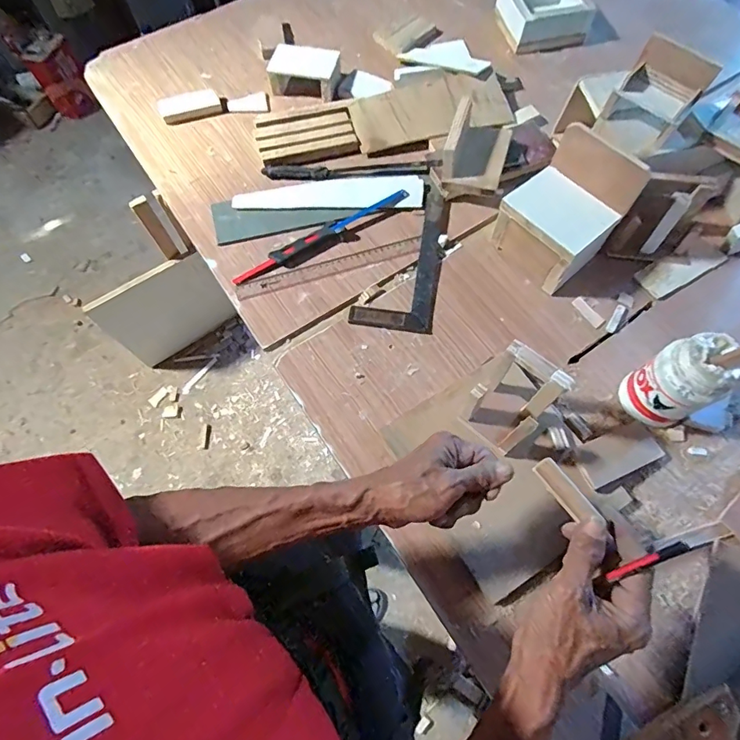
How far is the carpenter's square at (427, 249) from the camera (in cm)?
68.9
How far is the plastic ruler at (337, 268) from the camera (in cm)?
68.2
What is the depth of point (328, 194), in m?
0.726
